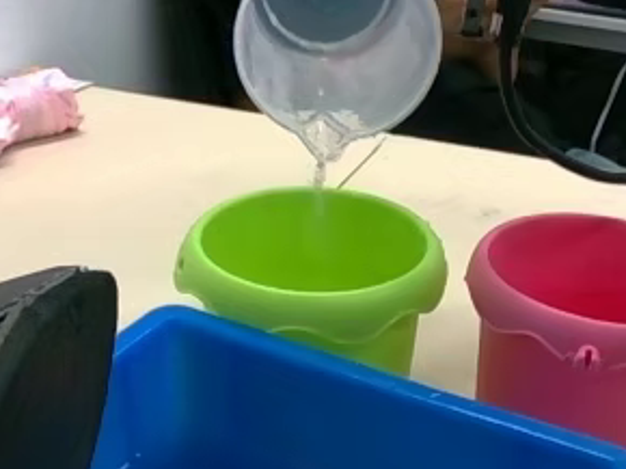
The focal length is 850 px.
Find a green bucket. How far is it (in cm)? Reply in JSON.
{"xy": [309, 275], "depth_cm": 43.2}
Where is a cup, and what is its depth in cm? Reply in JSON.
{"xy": [331, 14], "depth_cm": 42.1}
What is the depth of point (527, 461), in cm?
28.1
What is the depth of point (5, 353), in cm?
7.0
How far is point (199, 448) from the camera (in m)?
0.356
